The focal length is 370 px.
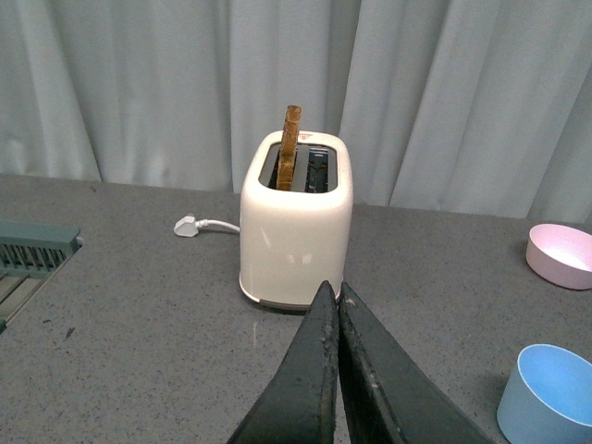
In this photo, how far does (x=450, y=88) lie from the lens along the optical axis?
579 millimetres

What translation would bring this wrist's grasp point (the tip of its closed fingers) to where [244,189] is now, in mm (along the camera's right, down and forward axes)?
(-67, -61, 307)

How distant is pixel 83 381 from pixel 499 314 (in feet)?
1.65

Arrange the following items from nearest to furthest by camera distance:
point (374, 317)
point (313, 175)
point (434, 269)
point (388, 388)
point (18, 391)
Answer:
1. point (388, 388)
2. point (374, 317)
3. point (18, 391)
4. point (313, 175)
5. point (434, 269)

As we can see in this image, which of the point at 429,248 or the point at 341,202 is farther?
the point at 429,248

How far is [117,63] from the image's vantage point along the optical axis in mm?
628

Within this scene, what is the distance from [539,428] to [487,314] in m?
0.19

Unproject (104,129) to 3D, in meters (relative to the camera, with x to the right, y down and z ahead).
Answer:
(-0.361, -0.185, 0.695)

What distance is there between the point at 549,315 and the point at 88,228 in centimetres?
70.0

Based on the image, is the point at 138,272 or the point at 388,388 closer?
the point at 388,388

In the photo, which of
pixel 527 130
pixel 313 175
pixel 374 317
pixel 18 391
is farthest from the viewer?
pixel 527 130

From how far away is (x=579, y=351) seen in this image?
0.45 meters

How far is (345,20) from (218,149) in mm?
306

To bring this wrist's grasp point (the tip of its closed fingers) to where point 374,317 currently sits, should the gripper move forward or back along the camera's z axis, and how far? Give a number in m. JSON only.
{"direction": "back", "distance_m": 0.018}

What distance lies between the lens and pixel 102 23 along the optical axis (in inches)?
23.23

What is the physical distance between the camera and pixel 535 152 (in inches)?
24.84

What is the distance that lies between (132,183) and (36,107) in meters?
0.21

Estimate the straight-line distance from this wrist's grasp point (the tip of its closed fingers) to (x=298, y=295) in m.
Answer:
0.35

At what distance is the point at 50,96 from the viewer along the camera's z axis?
641 mm

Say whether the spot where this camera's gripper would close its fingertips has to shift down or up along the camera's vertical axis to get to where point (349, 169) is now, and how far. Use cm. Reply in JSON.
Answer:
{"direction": "up", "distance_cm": 9.0}

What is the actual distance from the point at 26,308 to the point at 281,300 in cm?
31.7

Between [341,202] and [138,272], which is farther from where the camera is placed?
[138,272]

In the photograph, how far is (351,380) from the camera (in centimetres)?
8.0

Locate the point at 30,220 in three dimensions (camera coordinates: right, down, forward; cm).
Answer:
(-44.7, -1.2, 61.5)

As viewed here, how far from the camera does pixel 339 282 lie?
0.46m

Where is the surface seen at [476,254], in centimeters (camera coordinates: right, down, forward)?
(29.5, 4.4, 59.8)

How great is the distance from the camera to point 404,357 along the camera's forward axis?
7.1 cm
